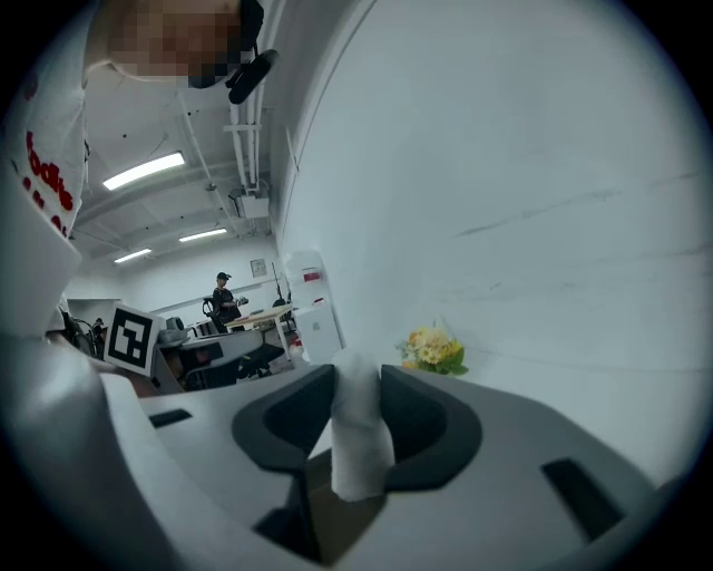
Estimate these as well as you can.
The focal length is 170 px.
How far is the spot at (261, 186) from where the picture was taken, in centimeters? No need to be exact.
Maybe 251 centimeters.

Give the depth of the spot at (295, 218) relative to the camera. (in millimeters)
It's 1750 millimeters away.

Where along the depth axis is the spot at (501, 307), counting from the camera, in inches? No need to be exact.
The spot at (501, 307) sits about 12 inches away.

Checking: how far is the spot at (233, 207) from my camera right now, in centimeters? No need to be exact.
Estimated at 298 centimeters.

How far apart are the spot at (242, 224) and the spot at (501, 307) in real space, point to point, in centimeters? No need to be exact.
The distance is about 501 centimeters.

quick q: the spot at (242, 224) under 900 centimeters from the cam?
Yes.

